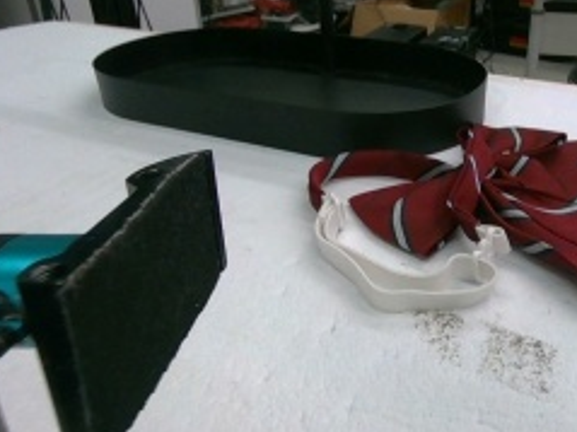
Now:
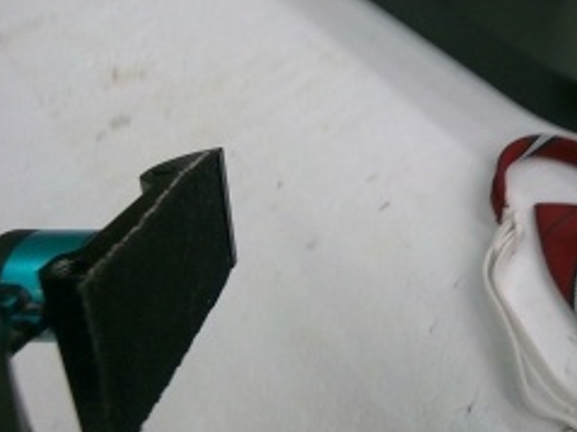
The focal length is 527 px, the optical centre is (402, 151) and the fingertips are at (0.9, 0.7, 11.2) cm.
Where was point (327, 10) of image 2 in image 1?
[136, 139]
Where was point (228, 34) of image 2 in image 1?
[38, 169]
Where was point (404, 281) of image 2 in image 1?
[251, 270]
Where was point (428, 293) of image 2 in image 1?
[275, 271]
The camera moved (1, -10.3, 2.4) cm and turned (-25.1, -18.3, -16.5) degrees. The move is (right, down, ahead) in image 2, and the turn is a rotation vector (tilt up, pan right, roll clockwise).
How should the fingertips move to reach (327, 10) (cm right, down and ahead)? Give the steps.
In image 1: (136, 139)
Lens distortion: small
Without the rotation = (136, 139) rotated by (25.1, 18.3, 16.5) degrees = (351, -152)
Parallax in y = -152 - 10 = -162 px
Pixels from centre = -152 - 151 = -303 px
Depth = (focal length · move down - pixels from centre · move ahead) / parallax = (527 · (-10.3) - (-303) · 2.4) / (-162) = (-5428.1 - (-727.2)) / (-162) = -4700.9 / (-162) = 29.0 cm
Right of the camera = (x - centre x) · depth / focal length = (327 - 402) · 29.0 / 527 = -4.1 cm
Down from the camera = (y - centre y) · depth / focal length = (10 - 151) · 29.0 / 527 = -7.8 cm
From the fingertips = (right, down, depth) - fingertips = (-4.1, -7.8, 29.0) - (0.9, 0.7, 11.2) = (-5.0, -8.5, 17.8) cm
If I closed now, would that point be between the fingertips? no
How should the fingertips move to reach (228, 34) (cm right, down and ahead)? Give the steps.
In image 1: (38, 169)
Lens distortion: small
Without the rotation = (38, 169) rotated by (25.1, 18.3, 16.5) degrees = (262, -139)
Parallax in y = -139 - 34 = -173 px
Pixels from centre = -139 - 151 = -290 px
Depth = (focal length · move down - pixels from centre · move ahead) / parallax = (527 · (-10.3) - (-290) · 2.4) / (-173) = (-5428.1 - (-696)) / (-173) = -4732.1 / (-173) = 27.4 cm
Right of the camera = (x - centre x) · depth / focal length = (228 - 402) · 27.4 / 527 = -9.0 cm
Down from the camera = (y - centre y) · depth / focal length = (34 - 151) · 27.4 / 527 = -6.1 cm
From the fingertips = (right, down, depth) - fingertips = (-9.0, -6.1, 27.4) - (0.9, 0.7, 11.2) = (-9.9, -6.8, 16.2) cm
If I closed now, would that point be between the fingertips? no
